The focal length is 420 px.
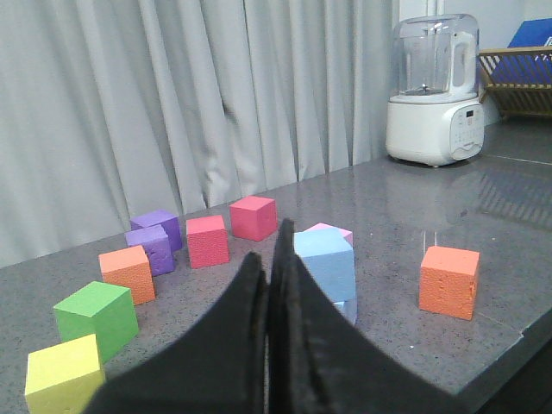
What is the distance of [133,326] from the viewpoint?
516 mm

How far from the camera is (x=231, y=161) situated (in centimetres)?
94.7

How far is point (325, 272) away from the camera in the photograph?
0.438 meters

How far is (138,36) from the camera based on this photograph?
0.796 m

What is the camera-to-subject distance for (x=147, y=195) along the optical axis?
2.769 ft

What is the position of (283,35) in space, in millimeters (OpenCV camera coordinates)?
(15, -344, 961)

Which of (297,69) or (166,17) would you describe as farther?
(297,69)

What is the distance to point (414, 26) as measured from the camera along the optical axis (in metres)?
1.123

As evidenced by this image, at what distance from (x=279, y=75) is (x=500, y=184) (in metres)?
0.548

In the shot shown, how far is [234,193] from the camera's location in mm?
970

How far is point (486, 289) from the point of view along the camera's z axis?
0.556m

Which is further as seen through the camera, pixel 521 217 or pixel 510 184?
pixel 510 184

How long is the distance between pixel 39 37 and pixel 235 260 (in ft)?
1.590

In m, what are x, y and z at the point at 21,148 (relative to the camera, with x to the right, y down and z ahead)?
(-0.427, -0.065, 0.714)

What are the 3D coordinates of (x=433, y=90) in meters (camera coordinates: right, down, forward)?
(0.420, -0.262, 1.141)

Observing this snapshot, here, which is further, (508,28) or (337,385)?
(508,28)

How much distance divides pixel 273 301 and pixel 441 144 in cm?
103.5

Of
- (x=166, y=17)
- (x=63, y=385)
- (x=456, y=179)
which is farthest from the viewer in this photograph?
(x=456, y=179)

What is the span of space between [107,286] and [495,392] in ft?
1.466

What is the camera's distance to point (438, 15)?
110.0cm

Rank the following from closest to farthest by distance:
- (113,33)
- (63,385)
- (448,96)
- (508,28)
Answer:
1. (63,385)
2. (113,33)
3. (448,96)
4. (508,28)

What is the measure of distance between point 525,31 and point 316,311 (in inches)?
65.98

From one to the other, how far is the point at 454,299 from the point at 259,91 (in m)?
0.615
